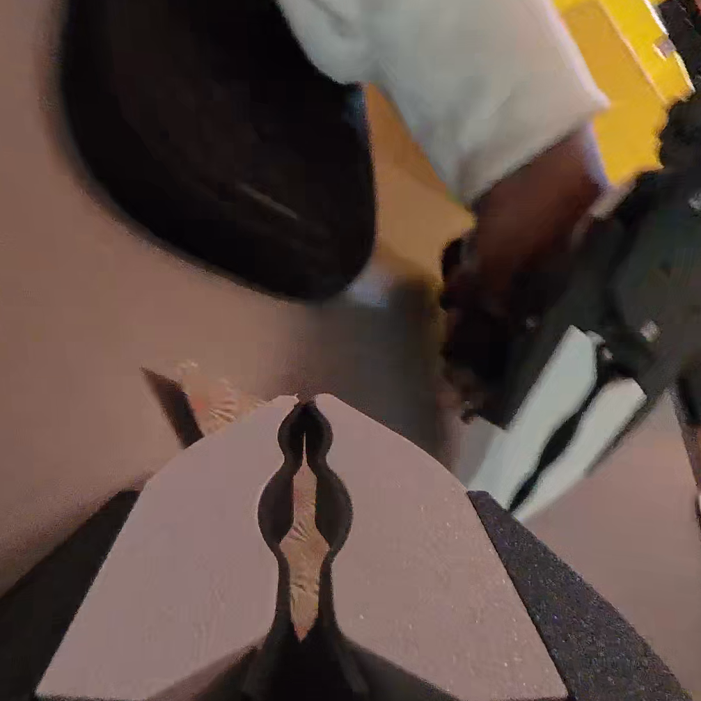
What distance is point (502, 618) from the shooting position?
0.071 metres

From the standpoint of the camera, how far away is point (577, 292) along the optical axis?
0.617 feet

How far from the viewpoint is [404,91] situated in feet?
0.780

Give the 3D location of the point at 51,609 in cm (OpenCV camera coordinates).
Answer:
(-4.0, 3.5, 6.7)

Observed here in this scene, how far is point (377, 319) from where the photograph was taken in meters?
0.249

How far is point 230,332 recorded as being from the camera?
0.185m

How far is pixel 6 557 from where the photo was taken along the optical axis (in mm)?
110

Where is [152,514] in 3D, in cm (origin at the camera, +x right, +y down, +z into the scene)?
(-3.2, 2.7, 8.5)

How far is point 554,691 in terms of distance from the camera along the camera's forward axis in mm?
62

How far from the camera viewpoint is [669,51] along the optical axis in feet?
1.896

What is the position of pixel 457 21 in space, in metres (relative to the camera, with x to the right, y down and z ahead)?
(0.035, -0.109, 0.218)

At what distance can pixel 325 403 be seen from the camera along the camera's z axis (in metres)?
0.120
